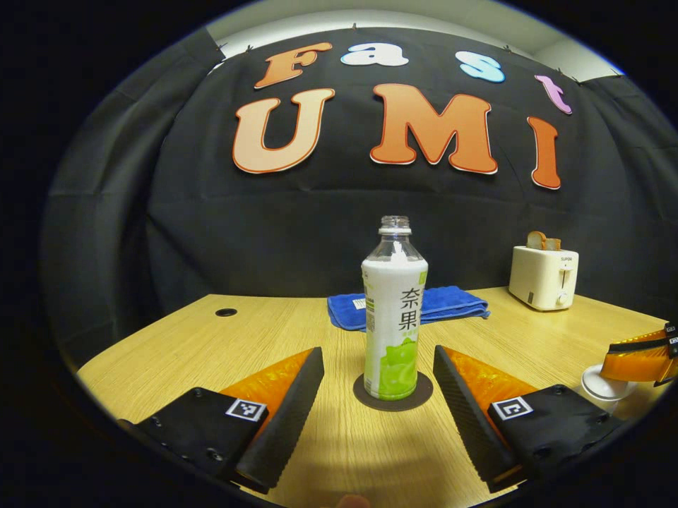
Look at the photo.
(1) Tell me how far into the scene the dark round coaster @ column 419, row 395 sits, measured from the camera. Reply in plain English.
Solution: From the lens, the dark round coaster @ column 419, row 395 is about 19.3 centimetres away.
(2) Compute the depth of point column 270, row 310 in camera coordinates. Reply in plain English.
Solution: From the viewpoint of this photo, point column 270, row 310 is 52.2 centimetres away.
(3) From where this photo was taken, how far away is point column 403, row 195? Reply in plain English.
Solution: Point column 403, row 195 sits 56.6 centimetres from the camera.
